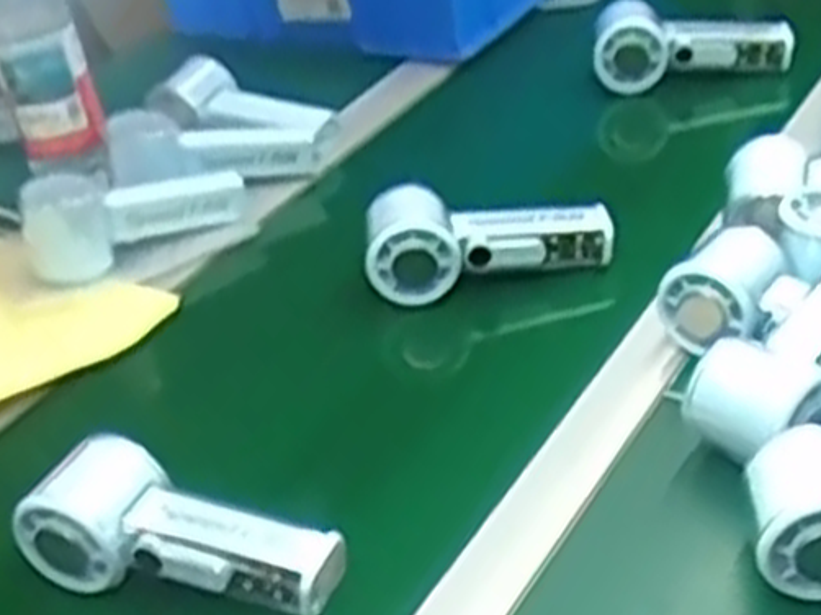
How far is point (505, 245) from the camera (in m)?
0.769
